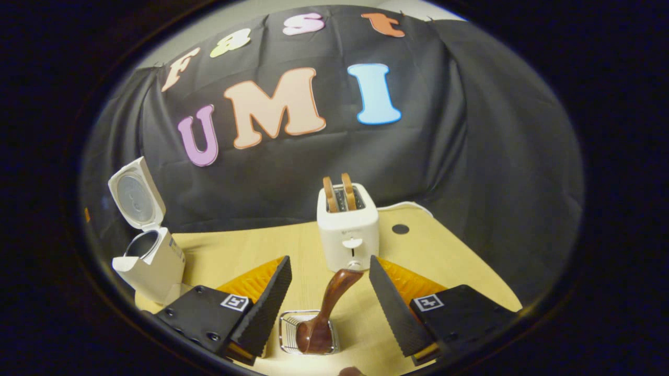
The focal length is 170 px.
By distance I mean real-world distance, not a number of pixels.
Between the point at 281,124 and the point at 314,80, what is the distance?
0.837ft

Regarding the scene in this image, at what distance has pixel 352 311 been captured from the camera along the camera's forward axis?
0.248 m

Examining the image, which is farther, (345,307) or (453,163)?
(453,163)

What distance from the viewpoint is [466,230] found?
2.114ft

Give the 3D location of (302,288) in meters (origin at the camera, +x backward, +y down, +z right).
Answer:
(-0.320, 0.250, -0.073)

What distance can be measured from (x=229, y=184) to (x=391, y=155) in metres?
0.721

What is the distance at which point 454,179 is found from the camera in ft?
2.096

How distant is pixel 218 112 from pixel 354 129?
1.965 feet

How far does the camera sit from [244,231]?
1.874 feet

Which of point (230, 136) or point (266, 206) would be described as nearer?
point (230, 136)

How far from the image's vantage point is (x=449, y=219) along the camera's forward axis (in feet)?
2.244

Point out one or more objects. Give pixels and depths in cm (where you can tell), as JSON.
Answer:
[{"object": "wire holder", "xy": [288, 333]}, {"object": "wooden spoon", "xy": [323, 313]}, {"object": "white toaster", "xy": [349, 227], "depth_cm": 29.3}]

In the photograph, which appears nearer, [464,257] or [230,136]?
[464,257]

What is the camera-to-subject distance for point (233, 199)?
27.11 inches

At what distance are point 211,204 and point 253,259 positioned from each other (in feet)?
1.610

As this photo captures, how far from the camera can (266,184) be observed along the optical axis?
2.236 ft

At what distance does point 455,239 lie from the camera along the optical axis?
0.376 meters

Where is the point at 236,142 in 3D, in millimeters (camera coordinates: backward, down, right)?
(-586, -234, -409)
